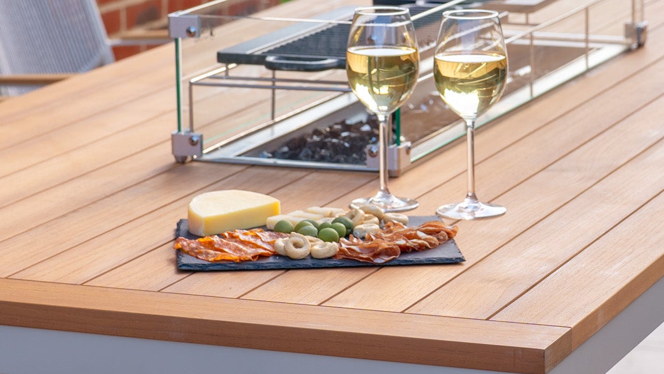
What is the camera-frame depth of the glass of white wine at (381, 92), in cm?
192.3
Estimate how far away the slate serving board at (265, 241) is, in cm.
184.2
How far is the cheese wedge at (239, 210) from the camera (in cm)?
195.2
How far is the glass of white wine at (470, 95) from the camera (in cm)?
195.8
